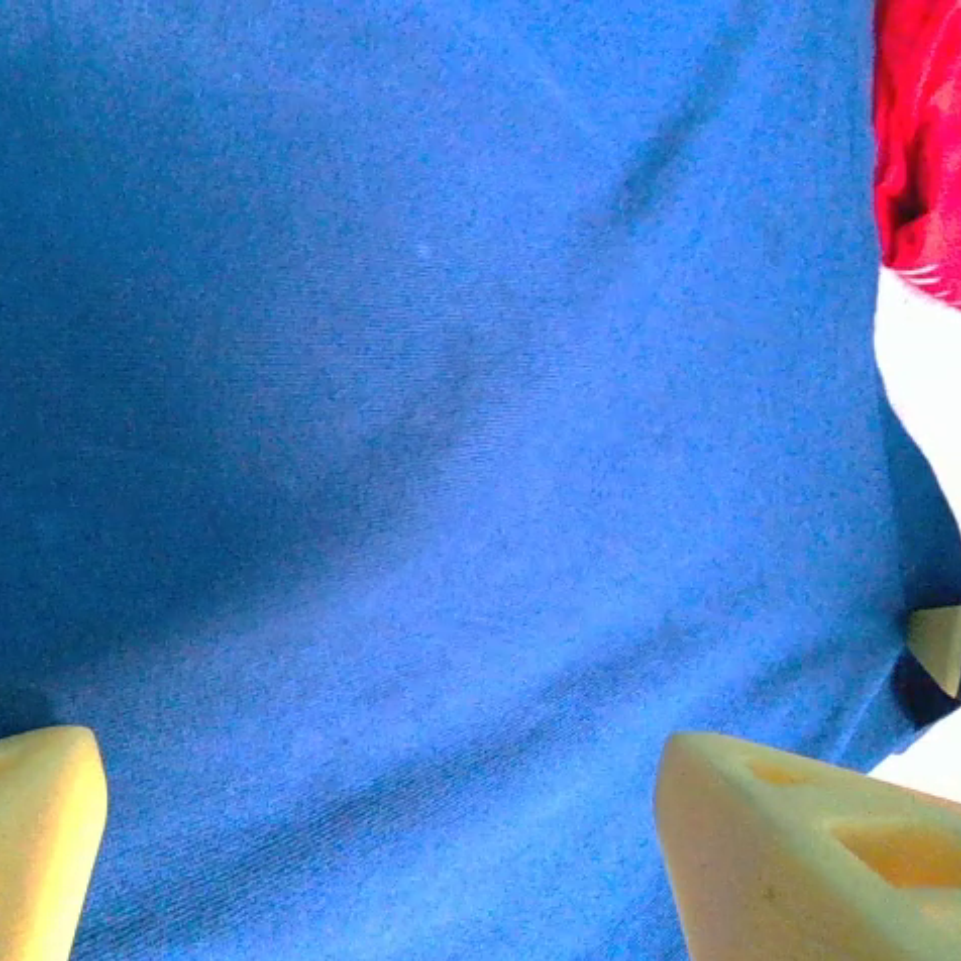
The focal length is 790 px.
The navy cloth located at column 346, row 404 lies roughly 6 centimeters from the fingertips.
